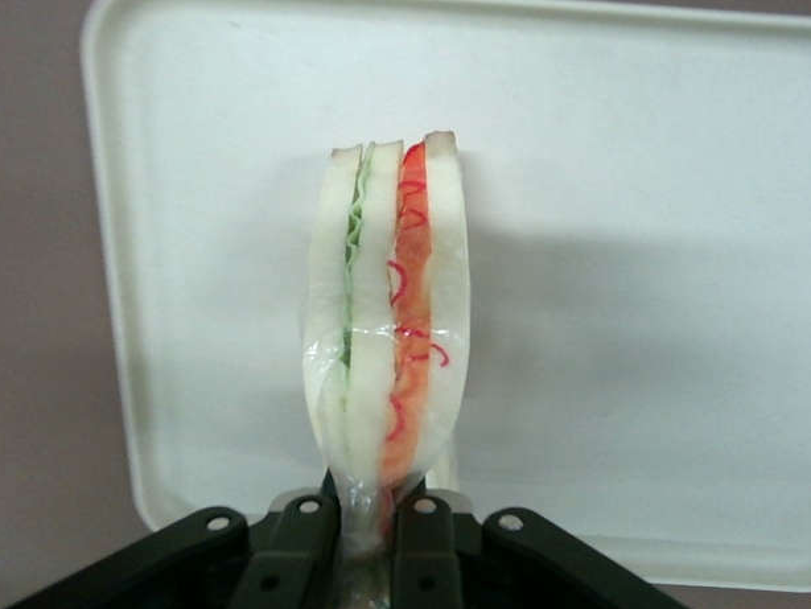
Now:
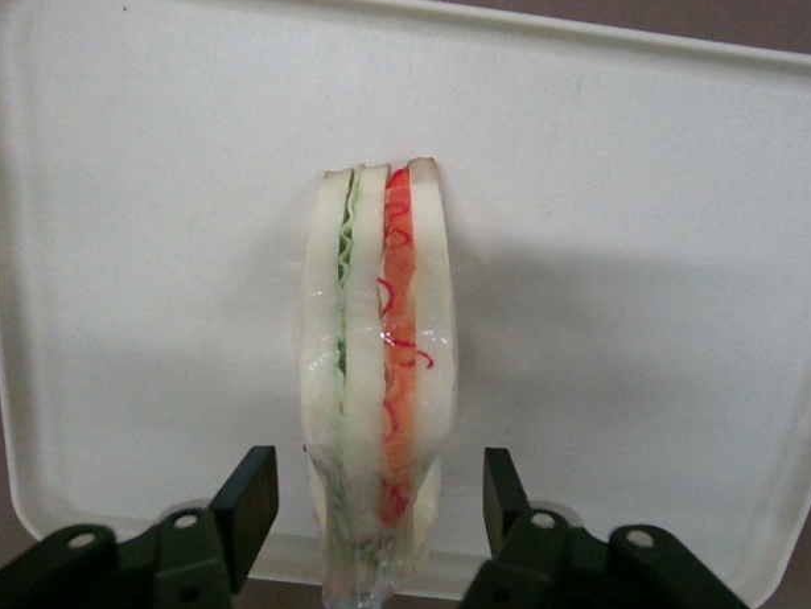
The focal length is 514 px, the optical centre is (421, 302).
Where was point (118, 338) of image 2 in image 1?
[233, 344]
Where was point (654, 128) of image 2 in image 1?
[754, 112]
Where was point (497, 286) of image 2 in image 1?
[599, 274]
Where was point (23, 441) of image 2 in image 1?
[145, 445]
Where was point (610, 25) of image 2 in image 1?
[712, 13]
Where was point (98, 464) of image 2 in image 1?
[214, 464]
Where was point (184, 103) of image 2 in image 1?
[296, 114]
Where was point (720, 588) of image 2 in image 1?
on the gripper
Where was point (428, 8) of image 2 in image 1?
[533, 8]
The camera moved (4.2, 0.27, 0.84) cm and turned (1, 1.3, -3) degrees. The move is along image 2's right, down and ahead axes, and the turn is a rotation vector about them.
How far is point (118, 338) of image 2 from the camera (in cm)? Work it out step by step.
In image 1: (233, 344)
Lens distortion: small
With the camera's turn undone = (233, 344) rotated by (-1, -1.3, 3) degrees = (217, 343)
Parallax in x = 217 - 118 = 99 px
Pixels from centre = 217 - 421 = -204 px
Depth = (focal length · move right - pixels from centre · move ahead) / parallax = (514 · 4.2 - (-204) · 0.84) / 99 = (2158.8 - (-171.36)) / 99 = 2330.16 / 99 = 23.5 cm
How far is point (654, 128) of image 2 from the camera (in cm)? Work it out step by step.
In image 1: (754, 112)
Lens distortion: small
With the camera's turn undone = (754, 112) rotated by (-1, -1.3, 3) degrees = (745, 142)
Parallax in x = 745 - 654 = 91 px
Pixels from centre = 745 - 421 = 324 px
Depth = (focal length · move right - pixels from centre · move ahead) / parallax = (514 · 4.2 - 324 · 0.84) / 91 = (2158.8 - 272.16) / 91 = 1886.64 / 91 = 20.7 cm
